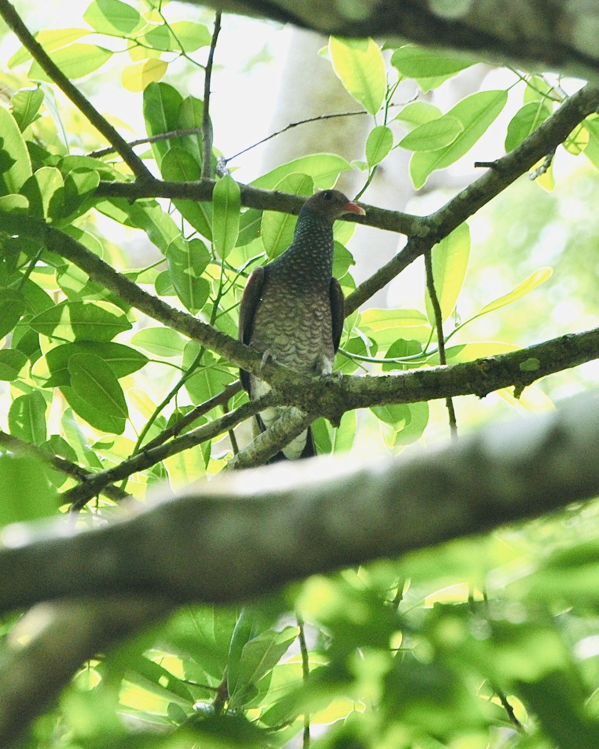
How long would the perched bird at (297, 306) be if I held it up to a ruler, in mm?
around 280 millimeters

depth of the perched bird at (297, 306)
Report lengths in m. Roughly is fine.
around 1.24 meters

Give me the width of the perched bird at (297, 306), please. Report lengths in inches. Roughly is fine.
around 4 inches

